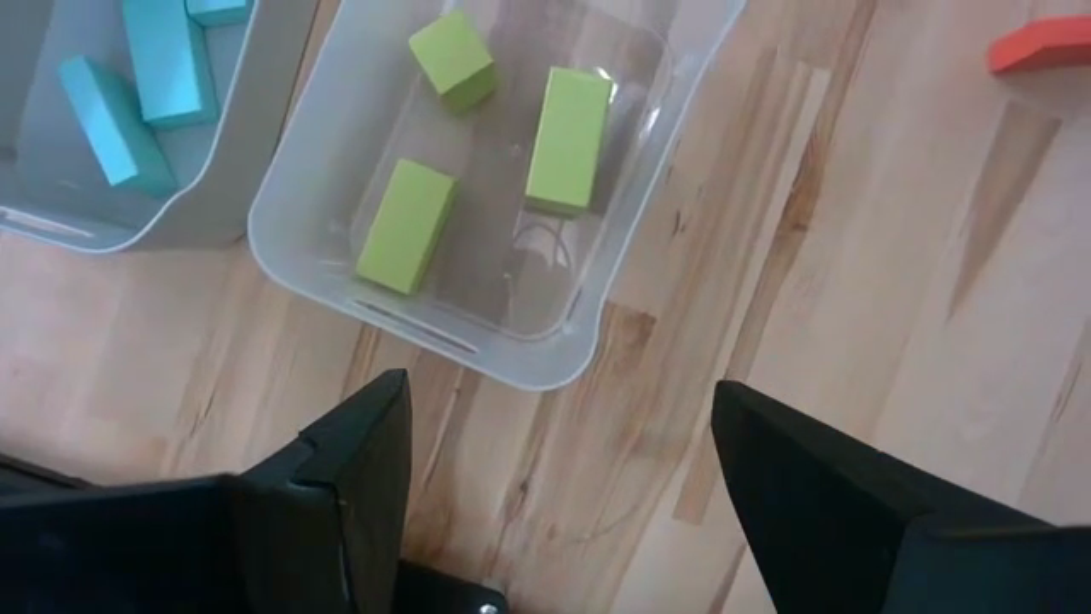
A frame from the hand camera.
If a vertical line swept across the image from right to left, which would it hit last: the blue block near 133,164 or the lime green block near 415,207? The blue block.
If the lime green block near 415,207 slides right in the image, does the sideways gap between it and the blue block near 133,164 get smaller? No.
